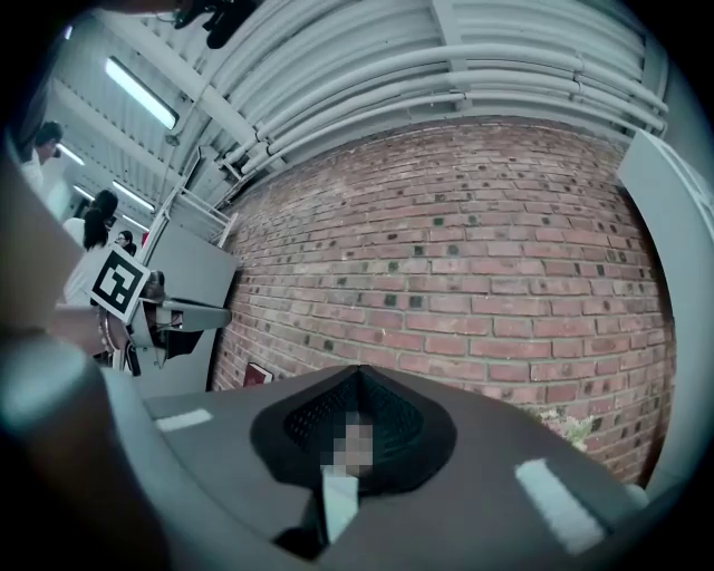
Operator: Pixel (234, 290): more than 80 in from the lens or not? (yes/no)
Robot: no
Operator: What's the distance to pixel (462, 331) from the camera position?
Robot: ~16.0 in
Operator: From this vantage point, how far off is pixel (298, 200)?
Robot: ~40.0 in
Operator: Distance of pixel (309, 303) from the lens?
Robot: ~25.9 in
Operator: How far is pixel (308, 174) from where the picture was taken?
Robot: ~43.9 in
